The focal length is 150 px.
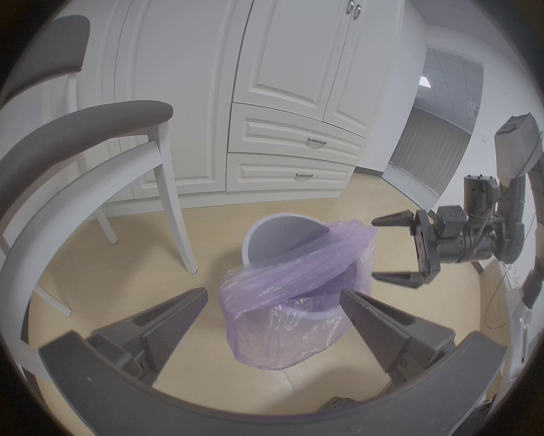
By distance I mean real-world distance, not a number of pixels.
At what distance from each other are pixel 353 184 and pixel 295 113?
1.107 m

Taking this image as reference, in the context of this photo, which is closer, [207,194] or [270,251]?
[270,251]

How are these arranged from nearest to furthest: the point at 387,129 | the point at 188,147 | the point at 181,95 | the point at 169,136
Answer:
the point at 169,136, the point at 181,95, the point at 188,147, the point at 387,129

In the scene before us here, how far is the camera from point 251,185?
67.1cm

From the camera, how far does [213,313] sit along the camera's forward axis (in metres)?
0.338

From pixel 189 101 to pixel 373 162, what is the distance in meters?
2.222

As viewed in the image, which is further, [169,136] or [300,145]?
[300,145]

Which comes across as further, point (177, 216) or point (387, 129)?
point (387, 129)

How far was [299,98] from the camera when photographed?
18.73 inches

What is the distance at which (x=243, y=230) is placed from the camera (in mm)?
601

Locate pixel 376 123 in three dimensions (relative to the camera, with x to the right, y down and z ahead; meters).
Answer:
(1.221, -1.105, 1.309)

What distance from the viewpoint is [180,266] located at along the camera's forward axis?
416 mm

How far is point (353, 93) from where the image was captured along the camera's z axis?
510 mm

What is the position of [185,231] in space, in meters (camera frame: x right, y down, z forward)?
(-0.204, 0.032, 0.316)

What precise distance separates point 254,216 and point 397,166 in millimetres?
7152

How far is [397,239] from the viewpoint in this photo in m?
0.768

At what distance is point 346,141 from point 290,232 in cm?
65.8

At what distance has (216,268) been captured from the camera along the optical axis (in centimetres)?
44.5

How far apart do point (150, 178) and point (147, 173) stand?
0.075ft

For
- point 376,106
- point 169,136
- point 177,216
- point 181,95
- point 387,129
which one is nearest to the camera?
point 169,136

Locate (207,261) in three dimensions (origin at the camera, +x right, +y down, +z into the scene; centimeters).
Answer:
(-21.5, 14.5, 45.6)

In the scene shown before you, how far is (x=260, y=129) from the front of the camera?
1.673 feet

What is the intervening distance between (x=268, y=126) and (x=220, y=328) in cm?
68.0
